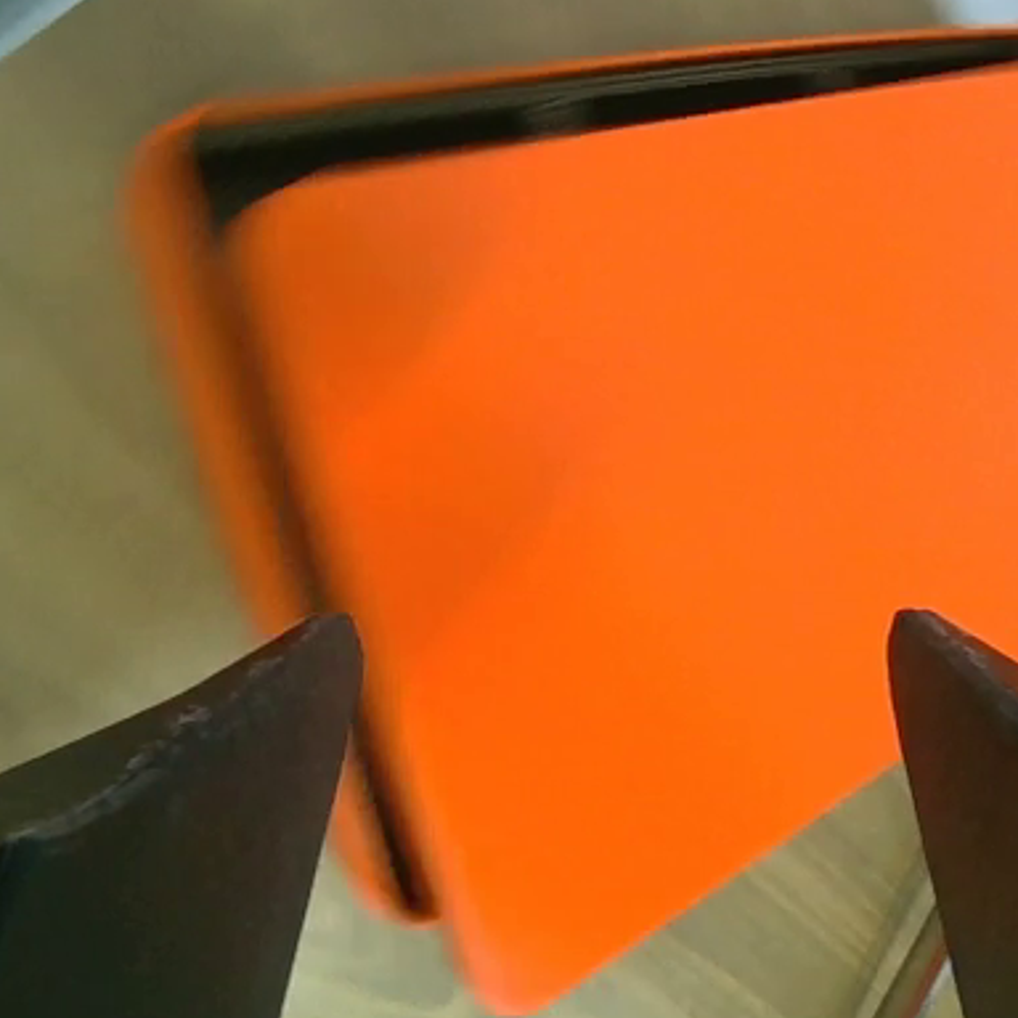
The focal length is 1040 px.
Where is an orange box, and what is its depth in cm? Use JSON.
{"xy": [619, 380], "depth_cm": 25.5}
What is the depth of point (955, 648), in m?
0.13
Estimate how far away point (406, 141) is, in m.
0.26
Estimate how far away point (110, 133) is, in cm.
26.2
